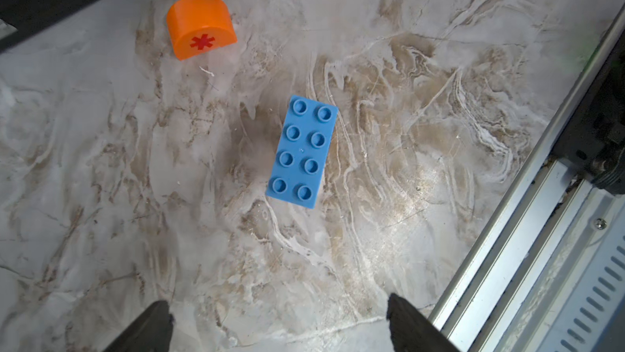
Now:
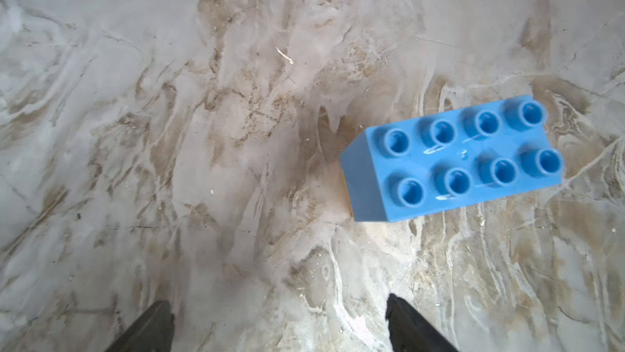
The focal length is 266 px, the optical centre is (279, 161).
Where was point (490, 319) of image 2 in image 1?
[377, 217]
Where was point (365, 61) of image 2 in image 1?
[266, 59]
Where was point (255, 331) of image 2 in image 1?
[227, 262]
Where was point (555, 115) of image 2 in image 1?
[410, 63]
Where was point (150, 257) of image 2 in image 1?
[149, 235]
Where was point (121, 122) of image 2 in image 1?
[104, 151]
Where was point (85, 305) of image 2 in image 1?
[116, 275]
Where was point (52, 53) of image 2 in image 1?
[42, 115]
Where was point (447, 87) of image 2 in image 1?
[328, 63]
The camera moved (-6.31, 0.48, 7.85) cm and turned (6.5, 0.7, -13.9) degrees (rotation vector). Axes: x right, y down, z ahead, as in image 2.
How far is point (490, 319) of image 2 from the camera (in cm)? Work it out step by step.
In image 1: (377, 217)
Lens distortion: small, but non-square pixels can throw off triangulation
Depth ≈ 17.2 cm
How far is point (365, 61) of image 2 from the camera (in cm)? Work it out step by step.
In image 1: (266, 59)
Lens distortion: small, but non-square pixels can throw off triangulation
Depth ≈ 20.5 cm
